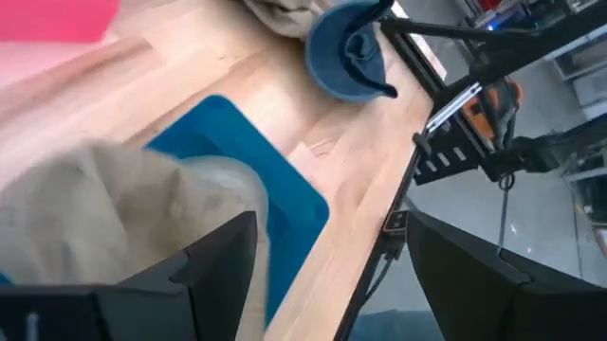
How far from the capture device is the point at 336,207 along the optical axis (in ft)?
1.522

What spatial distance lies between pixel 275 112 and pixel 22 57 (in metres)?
0.276

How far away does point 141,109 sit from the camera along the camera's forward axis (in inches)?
13.14

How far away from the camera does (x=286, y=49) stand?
19.95 inches

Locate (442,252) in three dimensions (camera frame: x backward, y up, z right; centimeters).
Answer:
(-8.3, -2.2, 3.7)

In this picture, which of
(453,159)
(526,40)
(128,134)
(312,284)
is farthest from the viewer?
(453,159)

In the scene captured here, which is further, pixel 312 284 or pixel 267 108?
pixel 267 108

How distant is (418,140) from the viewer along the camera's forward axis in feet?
2.175

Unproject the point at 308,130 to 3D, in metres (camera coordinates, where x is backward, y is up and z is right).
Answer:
(-0.480, 0.067, 0.004)

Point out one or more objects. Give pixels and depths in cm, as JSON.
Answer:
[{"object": "tan hat", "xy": [114, 218], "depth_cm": 18.4}]

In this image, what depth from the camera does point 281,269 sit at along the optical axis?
31.5 cm

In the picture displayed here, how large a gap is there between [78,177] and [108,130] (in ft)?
0.518

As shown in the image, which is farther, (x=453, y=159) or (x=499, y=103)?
(x=499, y=103)

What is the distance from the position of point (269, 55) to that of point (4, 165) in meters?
0.348

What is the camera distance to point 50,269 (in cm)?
16.3

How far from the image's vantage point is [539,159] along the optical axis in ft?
2.455

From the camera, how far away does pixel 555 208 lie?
13.739 ft

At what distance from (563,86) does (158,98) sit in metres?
5.956
